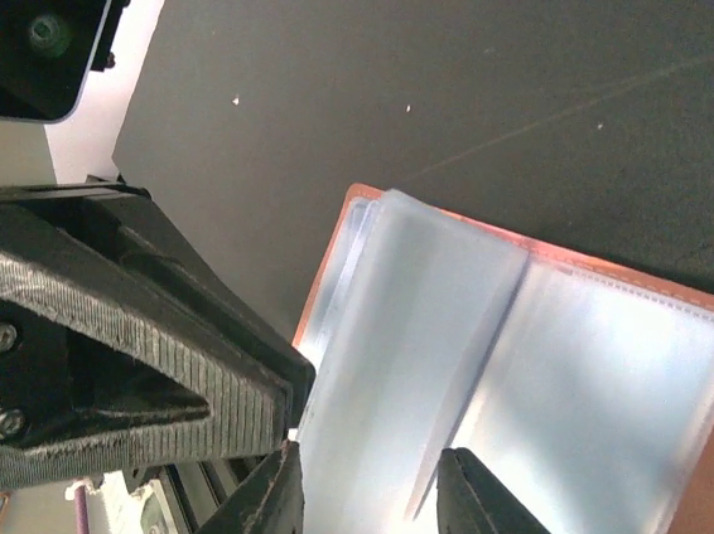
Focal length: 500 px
Would you say the holder at 613,403 is left or right of the gripper? Return JSON. -> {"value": "right"}
By how much should the gripper move forward to bring its tips level with the holder at 613,403? Measure in mm. Return JSON. -> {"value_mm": 23}
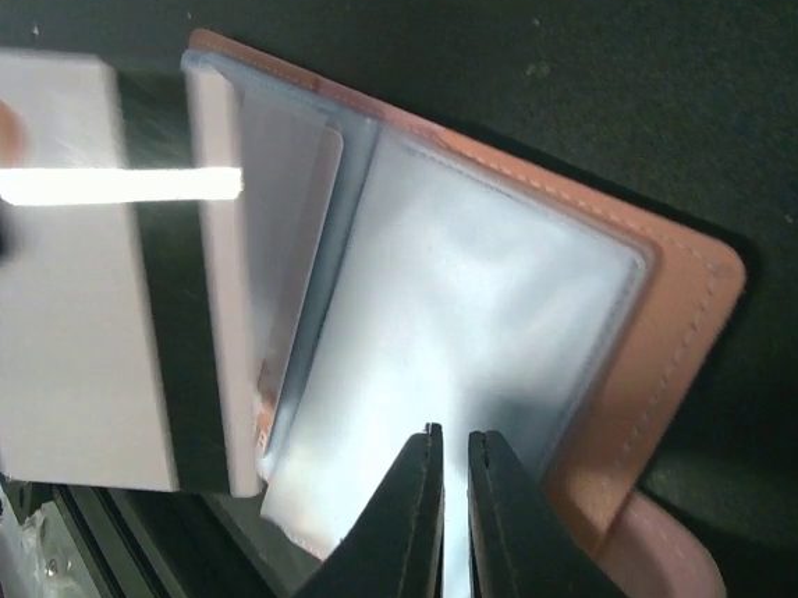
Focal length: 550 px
Would you say the salmon-pink card holder at 669,339 is left or right of the gripper? Return JSON. -> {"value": "right"}
By how much should the gripper move forward to bring its tips level with the whitish credit card at 70,297? Measure in mm. Return JSON. -> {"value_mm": 11}
